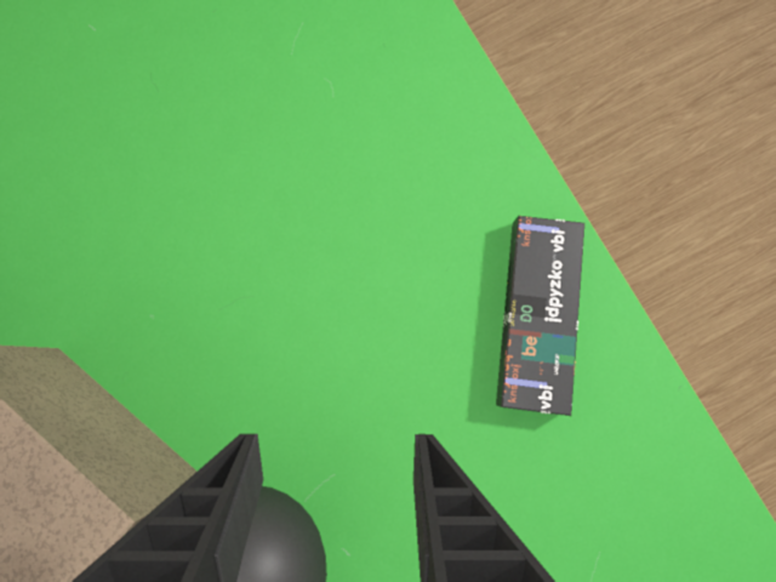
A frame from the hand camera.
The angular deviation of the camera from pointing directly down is 9°.
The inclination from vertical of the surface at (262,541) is 40°.
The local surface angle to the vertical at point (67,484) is 90°.
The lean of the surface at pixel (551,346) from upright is 90°.
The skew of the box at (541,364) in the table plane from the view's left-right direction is 83°.
